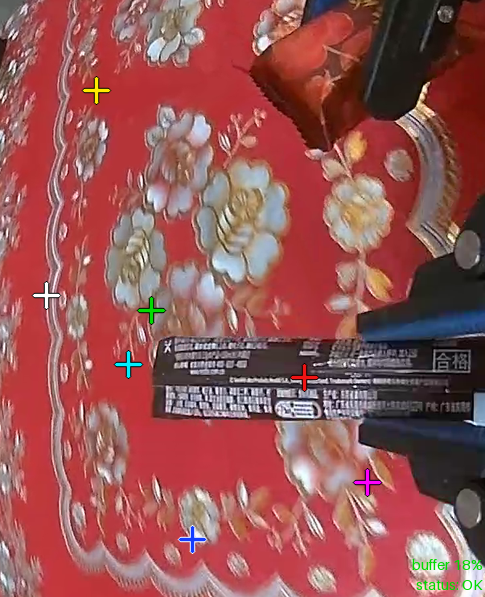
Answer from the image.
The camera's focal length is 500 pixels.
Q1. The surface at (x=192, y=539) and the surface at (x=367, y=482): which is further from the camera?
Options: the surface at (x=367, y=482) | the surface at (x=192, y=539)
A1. the surface at (x=192, y=539)

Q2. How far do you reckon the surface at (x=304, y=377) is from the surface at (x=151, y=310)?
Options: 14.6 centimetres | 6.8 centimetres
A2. 14.6 centimetres

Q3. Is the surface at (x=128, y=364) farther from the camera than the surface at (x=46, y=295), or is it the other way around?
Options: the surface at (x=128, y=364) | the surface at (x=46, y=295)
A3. the surface at (x=46, y=295)

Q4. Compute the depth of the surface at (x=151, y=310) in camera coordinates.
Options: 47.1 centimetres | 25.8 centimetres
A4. 25.8 centimetres

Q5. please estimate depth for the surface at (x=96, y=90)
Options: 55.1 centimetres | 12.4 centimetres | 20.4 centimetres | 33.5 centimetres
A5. 33.5 centimetres

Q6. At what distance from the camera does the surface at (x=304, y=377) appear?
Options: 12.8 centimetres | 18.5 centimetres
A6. 12.8 centimetres

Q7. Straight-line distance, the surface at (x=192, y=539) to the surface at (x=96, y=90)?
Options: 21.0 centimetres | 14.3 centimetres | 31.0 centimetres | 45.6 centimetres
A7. 31.0 centimetres

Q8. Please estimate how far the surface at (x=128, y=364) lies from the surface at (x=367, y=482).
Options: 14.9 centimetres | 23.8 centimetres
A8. 14.9 centimetres

